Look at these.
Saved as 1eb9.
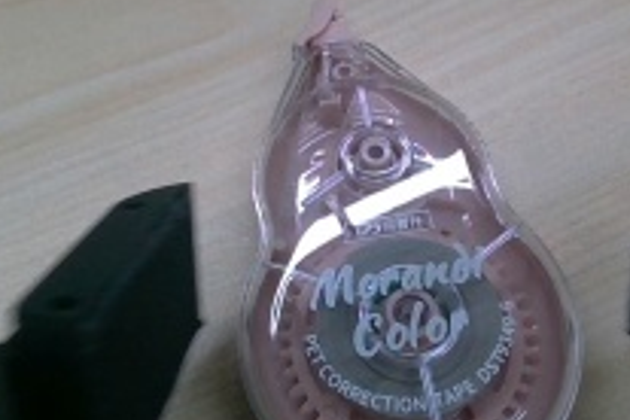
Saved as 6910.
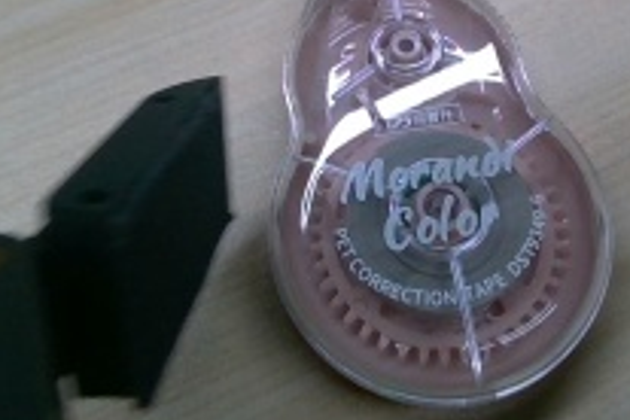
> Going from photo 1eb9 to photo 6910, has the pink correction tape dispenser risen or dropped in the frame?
Risen
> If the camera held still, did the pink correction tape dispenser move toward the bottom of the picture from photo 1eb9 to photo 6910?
No
